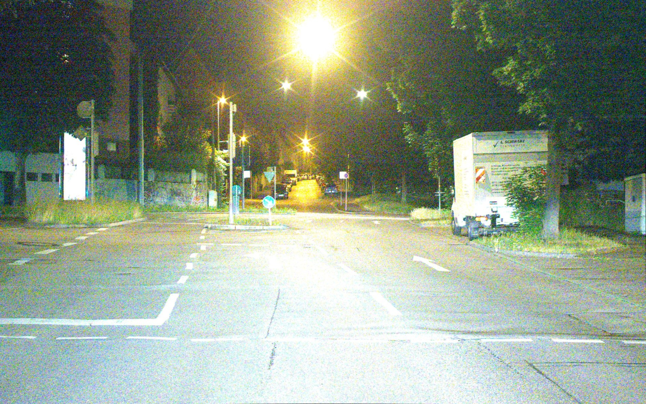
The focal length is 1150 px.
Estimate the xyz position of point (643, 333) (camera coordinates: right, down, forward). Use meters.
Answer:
(3.51, 1.47, 12.53)

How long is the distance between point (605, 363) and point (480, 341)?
1.62 meters

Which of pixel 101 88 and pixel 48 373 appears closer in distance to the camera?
pixel 48 373

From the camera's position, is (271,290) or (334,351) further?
(271,290)

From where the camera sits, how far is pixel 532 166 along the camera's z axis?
31503 mm

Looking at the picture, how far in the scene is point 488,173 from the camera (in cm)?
3151

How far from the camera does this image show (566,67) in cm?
2621

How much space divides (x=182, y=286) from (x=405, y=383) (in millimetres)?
8491

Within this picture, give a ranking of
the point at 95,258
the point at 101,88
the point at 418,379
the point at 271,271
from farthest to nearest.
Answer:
the point at 101,88 > the point at 95,258 > the point at 271,271 > the point at 418,379

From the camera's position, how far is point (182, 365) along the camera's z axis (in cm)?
1006

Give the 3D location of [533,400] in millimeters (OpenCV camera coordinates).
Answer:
(1553, 1468, 8422)

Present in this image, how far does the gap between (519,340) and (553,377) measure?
2168 mm

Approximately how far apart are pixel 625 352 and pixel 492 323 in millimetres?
2474

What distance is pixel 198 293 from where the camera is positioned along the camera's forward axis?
53.4 ft

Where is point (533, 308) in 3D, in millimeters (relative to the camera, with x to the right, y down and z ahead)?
(2773, 1435, 15046)

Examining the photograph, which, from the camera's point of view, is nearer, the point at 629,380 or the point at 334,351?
the point at 629,380

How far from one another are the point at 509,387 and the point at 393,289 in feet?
27.7

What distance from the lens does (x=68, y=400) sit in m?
8.24

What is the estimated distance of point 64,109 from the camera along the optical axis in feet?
159

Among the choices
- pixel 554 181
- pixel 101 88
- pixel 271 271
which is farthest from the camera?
pixel 101 88

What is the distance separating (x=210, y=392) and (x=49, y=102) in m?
41.4

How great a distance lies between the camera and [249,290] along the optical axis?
1692cm

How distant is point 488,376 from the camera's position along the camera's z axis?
31.1 feet
